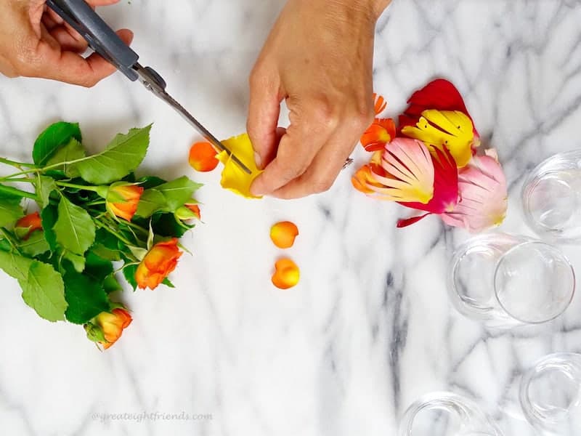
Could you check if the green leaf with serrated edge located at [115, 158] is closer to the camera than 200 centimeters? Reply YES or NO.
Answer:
YES
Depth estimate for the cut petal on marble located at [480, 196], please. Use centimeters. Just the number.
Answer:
75.5
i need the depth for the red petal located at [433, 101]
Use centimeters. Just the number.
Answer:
77.3
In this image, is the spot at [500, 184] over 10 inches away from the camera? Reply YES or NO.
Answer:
YES
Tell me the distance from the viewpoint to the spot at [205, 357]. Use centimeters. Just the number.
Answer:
76.6
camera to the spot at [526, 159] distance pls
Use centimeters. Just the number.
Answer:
78.6
